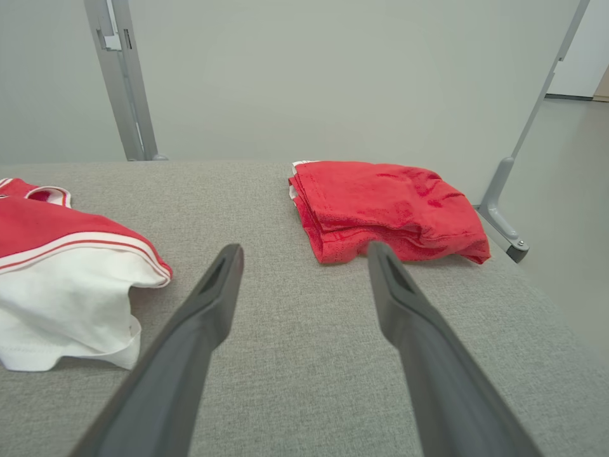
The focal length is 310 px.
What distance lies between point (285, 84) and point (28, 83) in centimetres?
48.0

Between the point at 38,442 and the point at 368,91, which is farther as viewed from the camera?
the point at 368,91

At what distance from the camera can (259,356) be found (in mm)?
208

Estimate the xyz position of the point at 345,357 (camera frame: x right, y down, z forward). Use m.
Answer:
(0.028, 0.089, 0.216)

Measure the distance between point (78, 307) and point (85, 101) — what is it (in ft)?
1.86

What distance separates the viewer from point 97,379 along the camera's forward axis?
183 mm

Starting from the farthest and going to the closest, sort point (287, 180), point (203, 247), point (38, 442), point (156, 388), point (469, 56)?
point (469, 56) > point (287, 180) > point (203, 247) > point (38, 442) > point (156, 388)

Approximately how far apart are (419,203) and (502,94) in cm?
62.3

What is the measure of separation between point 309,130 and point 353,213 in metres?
0.45

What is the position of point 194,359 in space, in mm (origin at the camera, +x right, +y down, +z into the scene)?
(-25, 30, 71)

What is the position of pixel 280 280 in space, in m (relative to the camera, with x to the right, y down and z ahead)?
(-0.020, 0.044, 0.260)

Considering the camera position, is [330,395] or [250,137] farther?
[250,137]

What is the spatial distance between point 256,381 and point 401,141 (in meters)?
0.68

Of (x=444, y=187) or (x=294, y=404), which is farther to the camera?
(x=444, y=187)

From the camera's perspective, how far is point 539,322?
0.26 m

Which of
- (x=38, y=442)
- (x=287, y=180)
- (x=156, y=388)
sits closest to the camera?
(x=156, y=388)

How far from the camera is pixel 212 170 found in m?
0.40

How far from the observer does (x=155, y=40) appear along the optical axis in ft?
1.79

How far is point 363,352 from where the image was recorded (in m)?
0.22

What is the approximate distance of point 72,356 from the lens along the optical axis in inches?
7.07

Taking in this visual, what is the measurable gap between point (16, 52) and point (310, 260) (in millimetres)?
655

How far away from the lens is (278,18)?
56.0 cm

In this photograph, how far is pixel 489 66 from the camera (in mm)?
674
